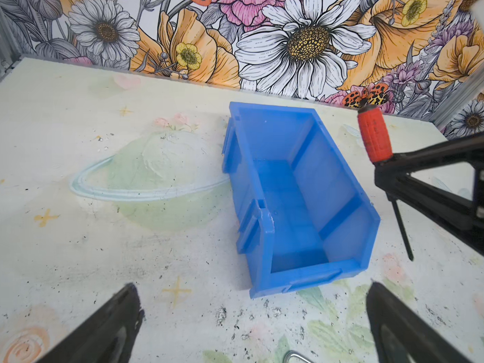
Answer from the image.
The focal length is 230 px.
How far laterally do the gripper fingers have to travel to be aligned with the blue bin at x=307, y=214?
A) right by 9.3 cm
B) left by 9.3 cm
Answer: A) right by 9.3 cm
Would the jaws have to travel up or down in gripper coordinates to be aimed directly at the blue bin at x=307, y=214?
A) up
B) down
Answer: B) down
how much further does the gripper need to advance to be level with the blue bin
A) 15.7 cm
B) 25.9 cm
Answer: B) 25.9 cm
